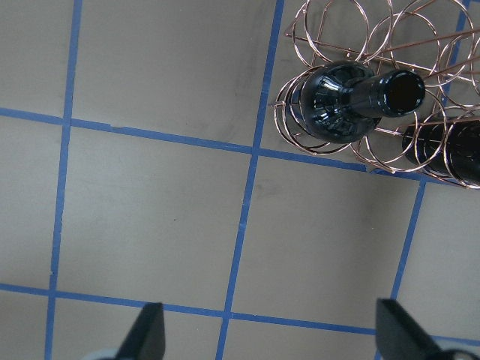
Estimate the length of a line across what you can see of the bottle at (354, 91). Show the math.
Real size ≈ 6.4 cm
Endpoints: (338, 62), (374, 128)
Size in pixels = √((374 - 338)² + (128 - 62)²) = 75 px
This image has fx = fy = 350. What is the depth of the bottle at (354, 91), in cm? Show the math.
Distance from the camera = focal length · real size / size in pixels = 350 · 6.4 / 75 = 29.9 cm
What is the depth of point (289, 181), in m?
0.470
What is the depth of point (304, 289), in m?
0.497
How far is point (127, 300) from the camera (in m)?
0.488
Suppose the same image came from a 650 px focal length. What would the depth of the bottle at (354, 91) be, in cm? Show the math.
Distance from the camera = focal length · real size / size in pixels = 650 · 6.4 / 75 = 55.5 cm
